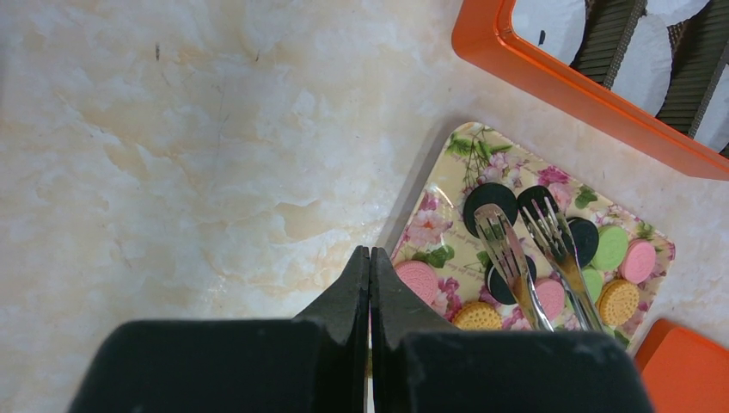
* **forward fingertip travel left to the black cookie located at (492,193):** 114 millimetres
* **required lateral move for the orange cookie located at (477,317):** right
* **the pink cookie located at (416,273) left/right of gripper:** right
* **the floral tray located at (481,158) along-axis offset from fingertips:** 138 millimetres
* **required lateral move for the floral tray:** right
